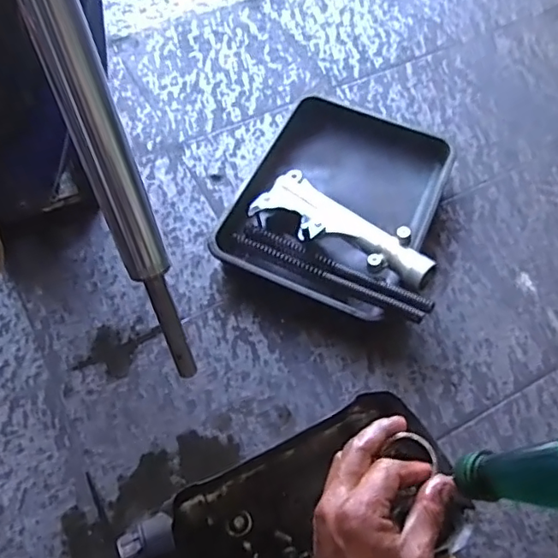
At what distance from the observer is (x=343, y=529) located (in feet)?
1.172

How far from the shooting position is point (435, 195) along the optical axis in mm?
855

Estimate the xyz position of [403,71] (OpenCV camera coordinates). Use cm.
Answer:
(22.8, -38.1, 103.9)

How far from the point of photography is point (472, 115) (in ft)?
3.231

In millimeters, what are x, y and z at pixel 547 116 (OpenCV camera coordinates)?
(466, -281, 983)

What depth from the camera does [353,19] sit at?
110.9 centimetres

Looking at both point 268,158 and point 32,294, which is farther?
point 268,158

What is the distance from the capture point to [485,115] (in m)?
0.984

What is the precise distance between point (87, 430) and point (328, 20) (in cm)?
86.5

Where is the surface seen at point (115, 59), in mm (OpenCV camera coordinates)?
(-296, -396, 1022)

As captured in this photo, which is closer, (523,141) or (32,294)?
(32,294)

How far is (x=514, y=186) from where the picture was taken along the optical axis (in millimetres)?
904

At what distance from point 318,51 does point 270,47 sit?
0.294ft

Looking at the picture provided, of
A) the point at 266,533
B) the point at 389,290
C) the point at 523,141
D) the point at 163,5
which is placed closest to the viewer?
the point at 266,533

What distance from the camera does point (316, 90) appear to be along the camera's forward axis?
100.3 centimetres

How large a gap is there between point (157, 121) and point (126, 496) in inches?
23.49

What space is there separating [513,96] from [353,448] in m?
0.836

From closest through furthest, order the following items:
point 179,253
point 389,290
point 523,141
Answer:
point 389,290, point 179,253, point 523,141

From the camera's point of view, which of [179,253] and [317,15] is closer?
[179,253]

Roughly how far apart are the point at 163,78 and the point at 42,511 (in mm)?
718

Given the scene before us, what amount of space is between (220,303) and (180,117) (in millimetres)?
363

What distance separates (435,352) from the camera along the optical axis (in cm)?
75.6

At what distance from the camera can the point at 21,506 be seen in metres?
0.638
